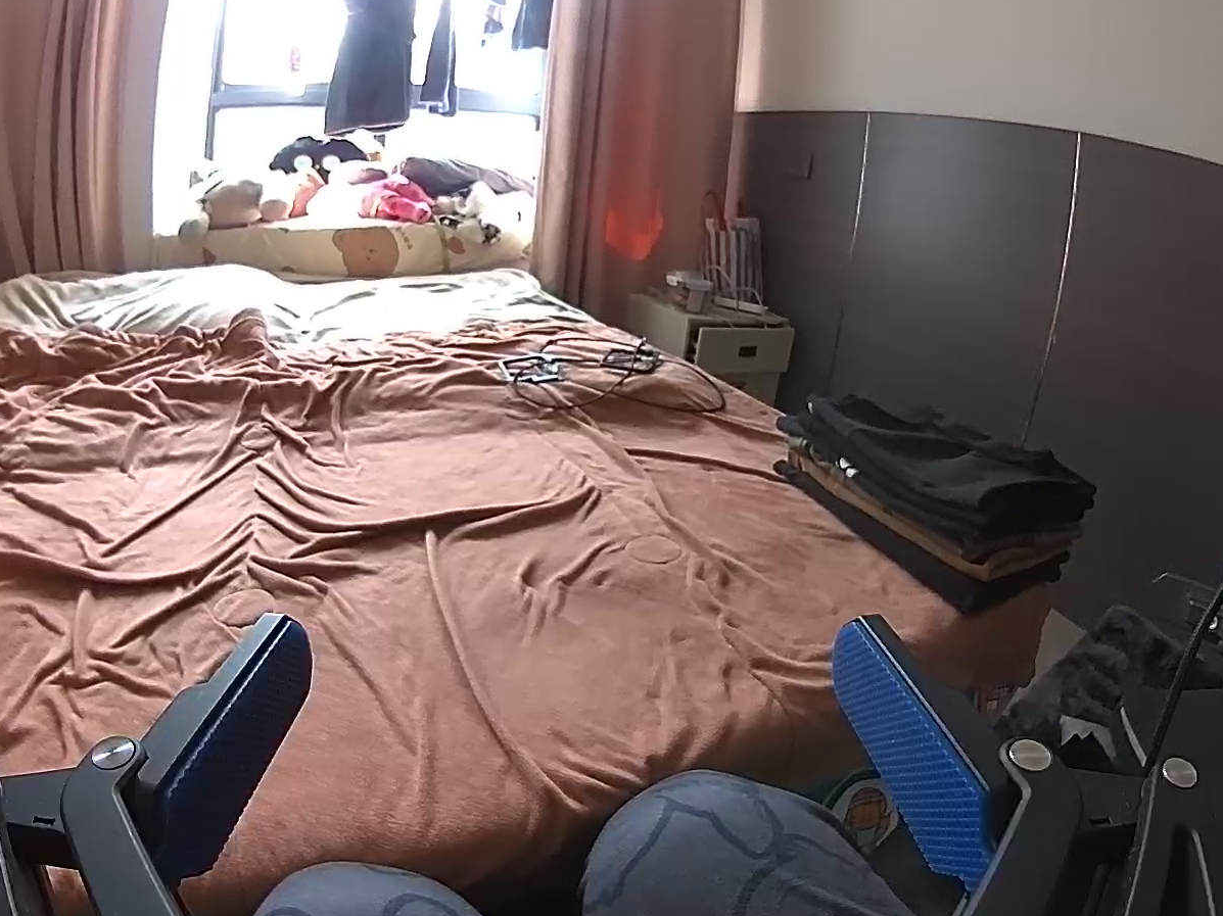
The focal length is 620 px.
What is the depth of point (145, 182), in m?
1.46
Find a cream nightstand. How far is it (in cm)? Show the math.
Pixel: (741, 349)
Edge pixels: (641, 294), (786, 366)
Size in the image = √((786 - 641)² + (366 - 294)²) = 162 px
True size ≈ 54.6 cm
Distance = focal length · true size / size in the image = 620 · 54.6 / 162 = 209.0 cm
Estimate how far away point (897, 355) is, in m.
1.65
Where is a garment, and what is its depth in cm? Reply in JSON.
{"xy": [371, 87], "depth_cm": 199.0}
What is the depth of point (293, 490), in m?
0.66
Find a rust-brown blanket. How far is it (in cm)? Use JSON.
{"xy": [548, 654], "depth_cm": 45.3}
